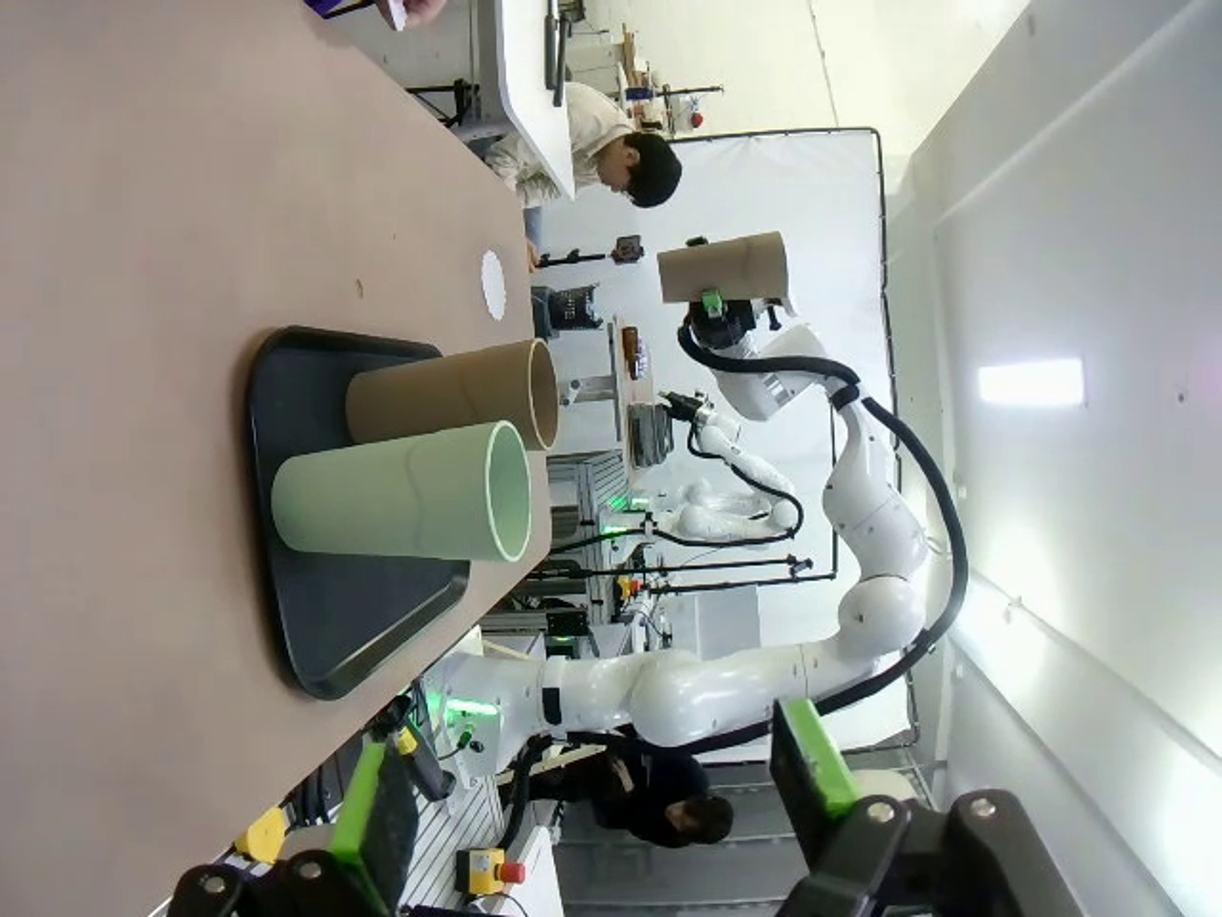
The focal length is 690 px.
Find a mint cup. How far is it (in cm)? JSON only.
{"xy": [392, 503], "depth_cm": 39.4}
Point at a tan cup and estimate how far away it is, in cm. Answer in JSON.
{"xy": [449, 392], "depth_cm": 50.1}
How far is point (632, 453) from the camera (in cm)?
244.6
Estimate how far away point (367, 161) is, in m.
0.560
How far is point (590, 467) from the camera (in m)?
2.906
